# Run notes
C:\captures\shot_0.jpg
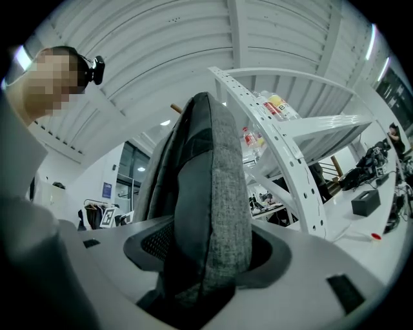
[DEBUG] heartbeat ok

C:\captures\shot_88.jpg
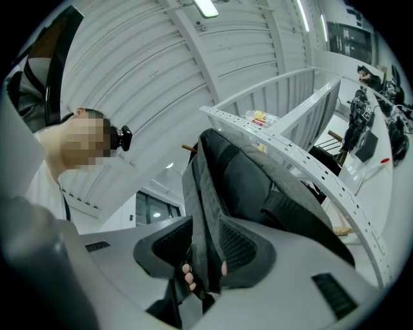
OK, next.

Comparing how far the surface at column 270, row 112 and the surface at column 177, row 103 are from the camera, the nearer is the surface at column 270, row 112.
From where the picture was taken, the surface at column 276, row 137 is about twenty-three centimetres away.
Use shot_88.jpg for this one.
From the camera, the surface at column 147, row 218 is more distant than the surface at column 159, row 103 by one hundred ninety-eight centimetres.
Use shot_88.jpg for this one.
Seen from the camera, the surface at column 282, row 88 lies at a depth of fifty-seven centimetres.
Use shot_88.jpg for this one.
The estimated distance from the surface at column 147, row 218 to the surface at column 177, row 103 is three hundred ninety-four centimetres.
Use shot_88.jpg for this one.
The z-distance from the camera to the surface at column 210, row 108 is fifty-three centimetres.
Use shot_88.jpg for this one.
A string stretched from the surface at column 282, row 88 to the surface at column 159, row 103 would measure one hundred forty centimetres.
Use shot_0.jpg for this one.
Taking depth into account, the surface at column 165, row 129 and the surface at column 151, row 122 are one hundred seventy-five centimetres apart.
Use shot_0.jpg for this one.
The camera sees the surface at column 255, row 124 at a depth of nineteen centimetres.
